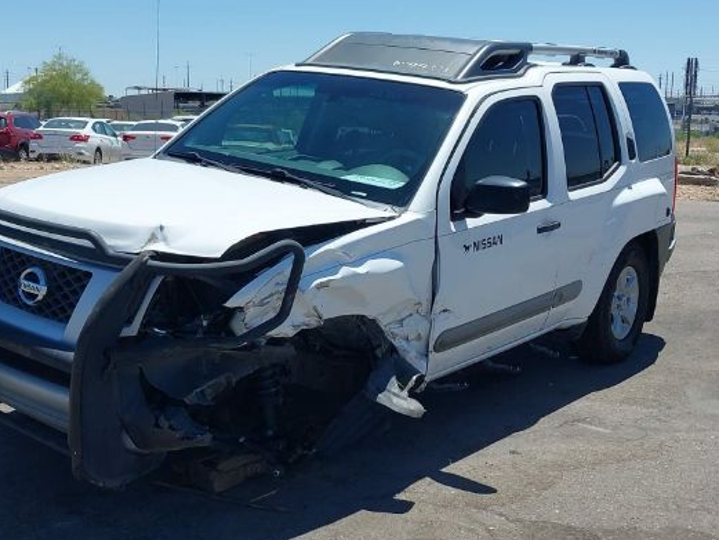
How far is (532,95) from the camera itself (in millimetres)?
6355

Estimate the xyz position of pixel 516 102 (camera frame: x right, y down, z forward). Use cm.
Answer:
(91, -97, 621)

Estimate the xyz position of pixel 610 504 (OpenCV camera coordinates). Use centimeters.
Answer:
(119, 111, 509)

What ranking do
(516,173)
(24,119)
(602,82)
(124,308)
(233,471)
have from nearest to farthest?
(124,308)
(233,471)
(516,173)
(602,82)
(24,119)

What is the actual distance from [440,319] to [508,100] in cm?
148

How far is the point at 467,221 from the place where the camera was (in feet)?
18.1

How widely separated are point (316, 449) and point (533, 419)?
5.63 feet

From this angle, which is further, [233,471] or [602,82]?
[602,82]

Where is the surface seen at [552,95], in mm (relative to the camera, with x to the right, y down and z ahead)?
(1187, -1069, 6577)

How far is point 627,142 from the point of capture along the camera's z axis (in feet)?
24.3

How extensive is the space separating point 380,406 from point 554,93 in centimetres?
241

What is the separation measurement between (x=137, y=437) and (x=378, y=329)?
134cm

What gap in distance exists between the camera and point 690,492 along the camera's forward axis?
5294mm

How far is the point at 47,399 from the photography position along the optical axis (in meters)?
4.39

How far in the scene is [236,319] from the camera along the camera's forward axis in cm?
436

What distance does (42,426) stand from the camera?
486 cm

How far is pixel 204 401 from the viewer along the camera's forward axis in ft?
14.9

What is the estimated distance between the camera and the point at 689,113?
3431cm

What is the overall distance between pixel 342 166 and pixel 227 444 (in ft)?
5.43

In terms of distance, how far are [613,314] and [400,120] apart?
8.28 feet

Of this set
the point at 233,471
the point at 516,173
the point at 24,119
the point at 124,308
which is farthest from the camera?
the point at 24,119

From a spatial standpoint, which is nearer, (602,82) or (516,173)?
(516,173)

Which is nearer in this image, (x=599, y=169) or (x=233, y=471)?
(x=233, y=471)
